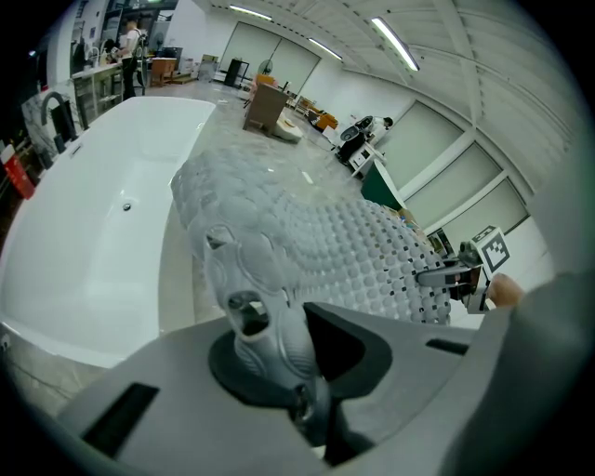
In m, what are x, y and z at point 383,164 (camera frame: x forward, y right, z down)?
(2.913, 2.198, -1.759)

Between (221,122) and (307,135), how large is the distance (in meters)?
2.315

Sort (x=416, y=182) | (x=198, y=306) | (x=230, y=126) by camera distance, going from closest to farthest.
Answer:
(x=198, y=306) → (x=230, y=126) → (x=416, y=182)

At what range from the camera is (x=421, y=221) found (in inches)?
93.41

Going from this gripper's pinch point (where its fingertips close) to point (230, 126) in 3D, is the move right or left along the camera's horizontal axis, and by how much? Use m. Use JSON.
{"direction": "left", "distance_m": 1.003}

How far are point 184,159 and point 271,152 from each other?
5.590 feet

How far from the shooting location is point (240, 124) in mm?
1933

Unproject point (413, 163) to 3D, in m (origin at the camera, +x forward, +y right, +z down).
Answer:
(2.400, 2.676, -1.626)

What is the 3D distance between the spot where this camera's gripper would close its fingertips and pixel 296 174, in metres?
1.936

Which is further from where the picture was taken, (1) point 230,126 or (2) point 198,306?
(1) point 230,126

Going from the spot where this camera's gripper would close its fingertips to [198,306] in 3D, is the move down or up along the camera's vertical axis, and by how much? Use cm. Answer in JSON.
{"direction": "down", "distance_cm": 33.6}

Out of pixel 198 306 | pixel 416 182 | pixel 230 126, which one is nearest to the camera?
pixel 198 306

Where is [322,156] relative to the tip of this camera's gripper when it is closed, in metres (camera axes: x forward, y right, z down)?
(2.676, 0.592, -1.760)

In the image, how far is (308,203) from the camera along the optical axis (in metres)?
1.611

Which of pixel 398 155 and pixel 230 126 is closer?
pixel 230 126

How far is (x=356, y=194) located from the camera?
259.0cm

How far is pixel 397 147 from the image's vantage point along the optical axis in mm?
2648

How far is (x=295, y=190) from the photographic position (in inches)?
63.84

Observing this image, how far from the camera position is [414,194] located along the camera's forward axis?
2.479m

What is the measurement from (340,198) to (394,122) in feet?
9.767

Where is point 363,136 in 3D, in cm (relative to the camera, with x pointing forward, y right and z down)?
(273.6, 165.3, -236.0)

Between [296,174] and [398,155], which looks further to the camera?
[398,155]

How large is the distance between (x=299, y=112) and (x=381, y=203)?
213.89 inches

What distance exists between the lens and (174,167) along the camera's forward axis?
0.367m

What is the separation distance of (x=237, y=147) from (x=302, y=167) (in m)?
0.980

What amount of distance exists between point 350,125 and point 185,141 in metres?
4.782

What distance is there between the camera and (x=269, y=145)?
6.346 ft
